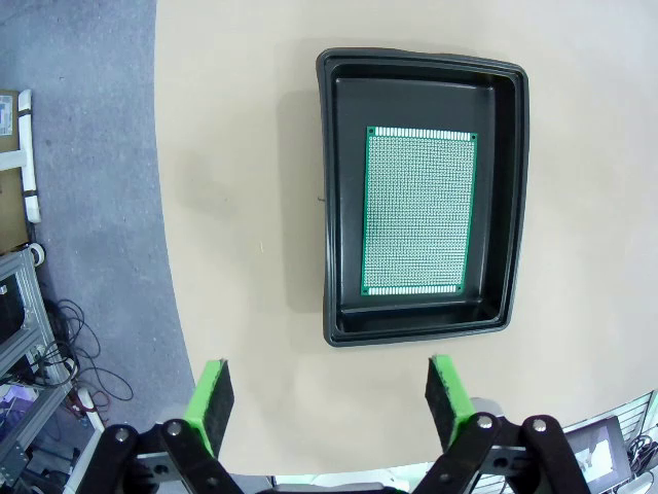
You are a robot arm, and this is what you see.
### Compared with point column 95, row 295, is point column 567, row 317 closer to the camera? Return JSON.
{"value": true}

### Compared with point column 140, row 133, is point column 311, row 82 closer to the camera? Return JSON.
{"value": true}

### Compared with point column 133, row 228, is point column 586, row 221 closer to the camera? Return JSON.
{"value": true}

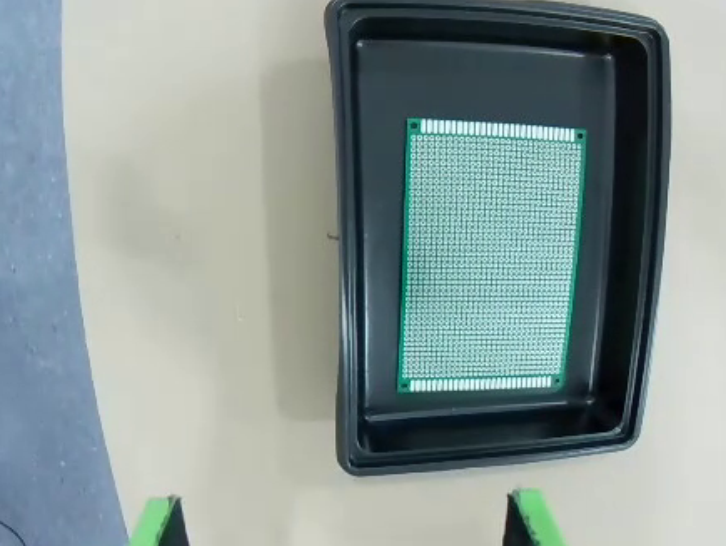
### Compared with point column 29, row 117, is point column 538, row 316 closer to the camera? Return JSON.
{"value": true}

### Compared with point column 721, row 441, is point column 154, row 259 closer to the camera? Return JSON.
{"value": true}

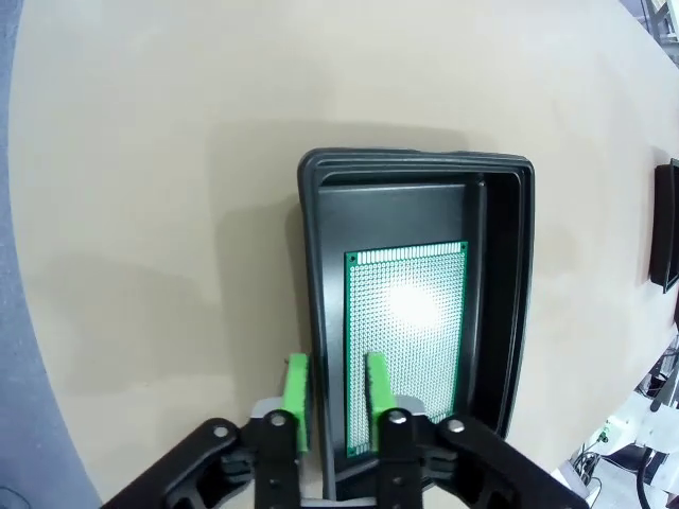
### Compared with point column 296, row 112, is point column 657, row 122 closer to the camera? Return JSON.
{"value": false}

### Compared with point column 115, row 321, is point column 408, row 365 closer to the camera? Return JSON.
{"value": false}

